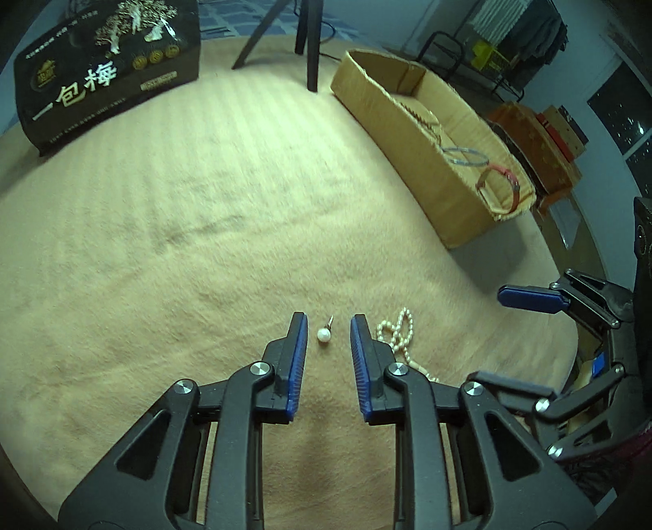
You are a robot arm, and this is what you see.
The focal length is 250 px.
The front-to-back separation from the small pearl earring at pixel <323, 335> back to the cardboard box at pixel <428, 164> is 4.1 centimetres.
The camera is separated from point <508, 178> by 21.5 centimetres.
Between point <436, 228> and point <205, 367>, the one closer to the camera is point <205, 367>.
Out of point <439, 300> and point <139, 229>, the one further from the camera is point <439, 300>.
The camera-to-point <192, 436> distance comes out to 5.2 centimetres.
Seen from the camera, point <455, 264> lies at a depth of 21.9 centimetres.
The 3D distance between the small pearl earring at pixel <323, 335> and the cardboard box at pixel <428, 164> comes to 16.4 centimetres.
